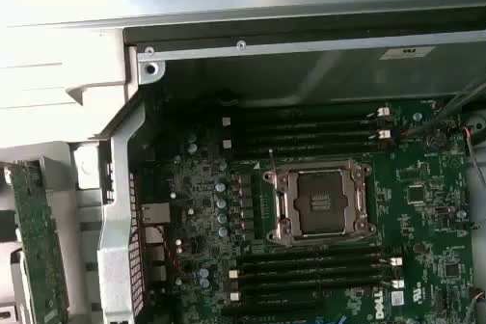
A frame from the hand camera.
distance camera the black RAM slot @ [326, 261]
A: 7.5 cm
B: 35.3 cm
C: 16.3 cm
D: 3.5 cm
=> B
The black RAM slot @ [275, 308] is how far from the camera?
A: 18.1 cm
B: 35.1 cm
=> B
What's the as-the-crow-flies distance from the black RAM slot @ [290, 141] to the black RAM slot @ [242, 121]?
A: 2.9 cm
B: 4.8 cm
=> B
